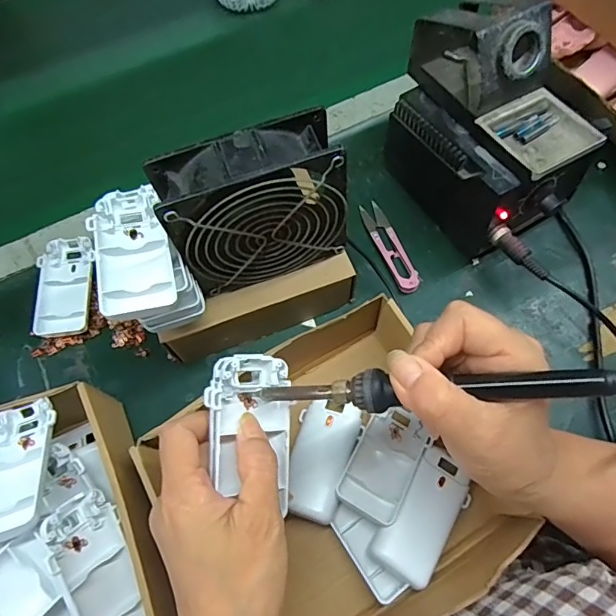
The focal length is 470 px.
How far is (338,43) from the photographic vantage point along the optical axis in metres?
0.598

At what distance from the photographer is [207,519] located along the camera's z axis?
0.236 meters

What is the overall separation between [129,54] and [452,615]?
27.54 inches

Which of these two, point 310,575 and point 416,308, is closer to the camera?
point 310,575

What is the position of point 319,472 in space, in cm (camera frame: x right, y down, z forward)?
(0.9, 11.9, 34.2)

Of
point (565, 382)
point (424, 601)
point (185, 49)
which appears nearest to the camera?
point (565, 382)

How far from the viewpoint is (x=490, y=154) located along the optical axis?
0.374 meters

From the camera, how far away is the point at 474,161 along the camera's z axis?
0.379 m

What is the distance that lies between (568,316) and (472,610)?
0.843ft

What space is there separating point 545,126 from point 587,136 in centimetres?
3.2

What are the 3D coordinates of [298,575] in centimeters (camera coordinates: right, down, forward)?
(-0.7, 19.1, 33.8)

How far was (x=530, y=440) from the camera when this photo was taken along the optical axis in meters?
0.235

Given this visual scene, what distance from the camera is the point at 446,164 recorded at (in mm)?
397

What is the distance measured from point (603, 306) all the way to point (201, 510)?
1.233 feet

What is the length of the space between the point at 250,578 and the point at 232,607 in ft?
0.047

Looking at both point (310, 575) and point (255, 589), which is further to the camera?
point (310, 575)

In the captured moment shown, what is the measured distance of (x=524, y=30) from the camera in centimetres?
33.3

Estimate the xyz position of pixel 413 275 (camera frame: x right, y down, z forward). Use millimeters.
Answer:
(95, -30, 427)

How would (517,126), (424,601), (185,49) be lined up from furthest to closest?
(185,49) > (517,126) > (424,601)

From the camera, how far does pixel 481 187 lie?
0.368 meters

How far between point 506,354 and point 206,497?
16.7 cm

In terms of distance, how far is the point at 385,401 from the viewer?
9.49 inches

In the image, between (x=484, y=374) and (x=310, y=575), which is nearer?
(x=484, y=374)
